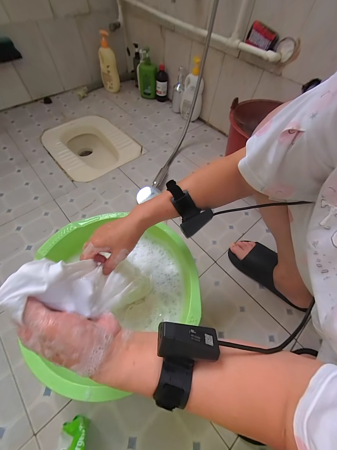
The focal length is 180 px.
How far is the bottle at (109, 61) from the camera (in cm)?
103.9
